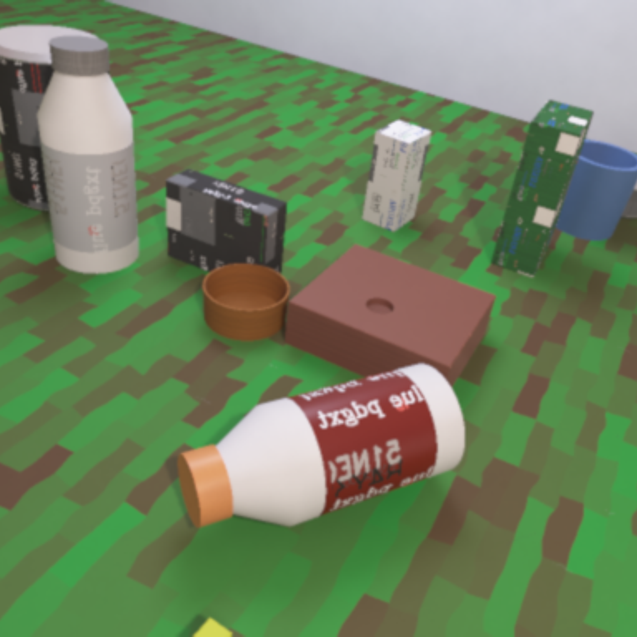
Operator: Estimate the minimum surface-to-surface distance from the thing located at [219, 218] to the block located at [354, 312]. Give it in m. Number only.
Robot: 0.038
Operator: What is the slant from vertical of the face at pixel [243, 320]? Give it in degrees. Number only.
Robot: 2
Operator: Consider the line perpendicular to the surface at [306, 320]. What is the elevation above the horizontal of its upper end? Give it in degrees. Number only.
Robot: 0
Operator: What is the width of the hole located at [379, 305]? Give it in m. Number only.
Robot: 0.016
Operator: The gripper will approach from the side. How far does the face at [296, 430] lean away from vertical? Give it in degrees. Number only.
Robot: 75
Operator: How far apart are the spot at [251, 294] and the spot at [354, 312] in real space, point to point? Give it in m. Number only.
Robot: 0.083
